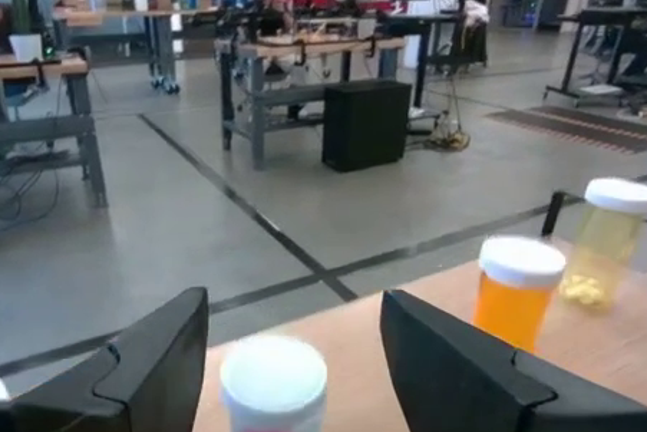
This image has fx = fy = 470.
If the pink medicine bottle located at <273, 406> and the orange bottle located at <515, 293> were both pushed rightward across the camera's view, which of the pink medicine bottle located at <273, 406> or the orange bottle located at <515, 293> would be in the lead?
the orange bottle

Does the pink medicine bottle located at <273, 406> miss out on being the less distant of it and the yellow bottle located at <607, 241> from the lens?
no

If someone denied that the pink medicine bottle located at <273, 406> is nearer the camera than the orange bottle located at <515, 293>, would they be right or wrong?
wrong

Tearing strips off a print of this image starting at its top, which of the pink medicine bottle located at <273, 406> or the yellow bottle located at <607, 241> is torn away first?
the yellow bottle

Which way would a fan aimed from the pink medicine bottle located at <273, 406> at the orange bottle located at <515, 293> push the air, left or right as seen by the camera?
right

